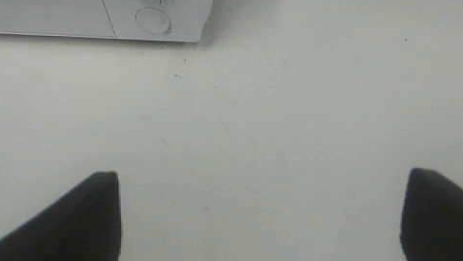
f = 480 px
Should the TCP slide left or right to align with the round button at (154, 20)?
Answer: left
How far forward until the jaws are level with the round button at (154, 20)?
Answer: 387 millimeters
